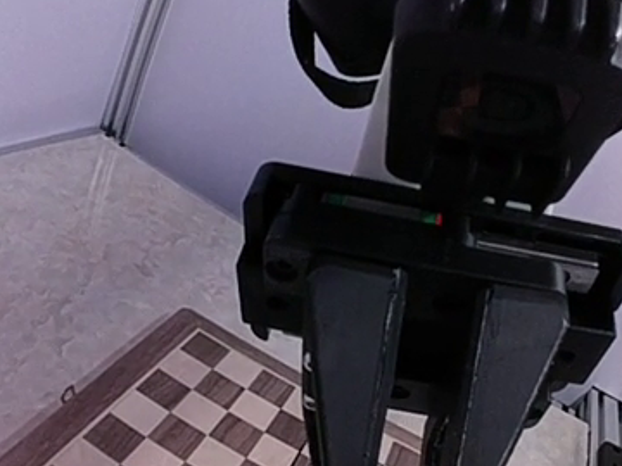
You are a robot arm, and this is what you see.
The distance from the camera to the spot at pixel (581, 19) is 7.7cm.
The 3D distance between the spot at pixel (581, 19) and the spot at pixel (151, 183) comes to 68.7cm.
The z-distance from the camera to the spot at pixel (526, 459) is 52.4cm.
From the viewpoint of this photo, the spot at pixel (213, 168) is 81.9cm away.
